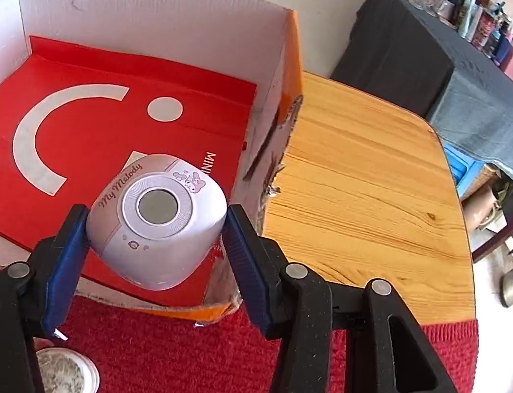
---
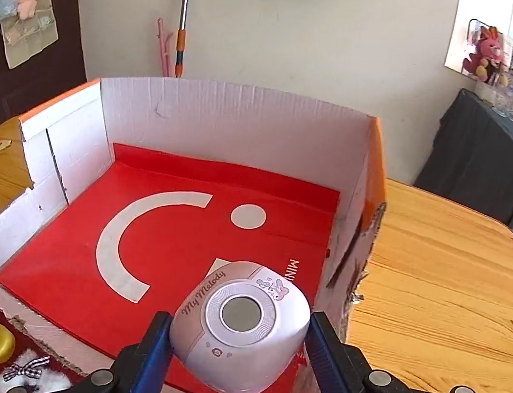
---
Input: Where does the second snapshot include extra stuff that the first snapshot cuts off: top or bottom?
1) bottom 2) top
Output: 2) top
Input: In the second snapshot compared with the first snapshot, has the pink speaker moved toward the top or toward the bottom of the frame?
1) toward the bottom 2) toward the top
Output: 1) toward the bottom
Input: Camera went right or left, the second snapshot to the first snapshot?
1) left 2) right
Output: 2) right
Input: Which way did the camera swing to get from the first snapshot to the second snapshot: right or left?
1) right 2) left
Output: 2) left
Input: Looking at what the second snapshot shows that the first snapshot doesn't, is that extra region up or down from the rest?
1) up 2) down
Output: 1) up
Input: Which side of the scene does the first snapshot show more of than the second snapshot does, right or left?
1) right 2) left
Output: 1) right
